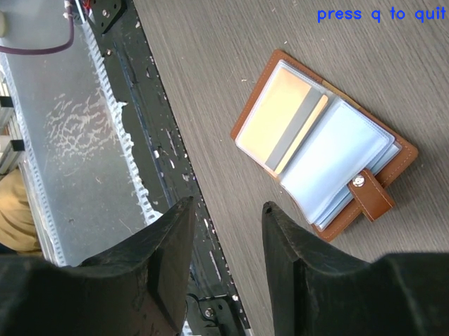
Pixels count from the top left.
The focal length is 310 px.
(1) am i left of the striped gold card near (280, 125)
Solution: Yep.
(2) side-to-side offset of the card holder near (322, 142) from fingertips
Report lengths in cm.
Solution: 8.0 centimeters right.
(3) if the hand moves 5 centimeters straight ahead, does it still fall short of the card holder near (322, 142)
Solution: Yep.
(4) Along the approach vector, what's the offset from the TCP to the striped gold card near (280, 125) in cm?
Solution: 13.4 centimeters.
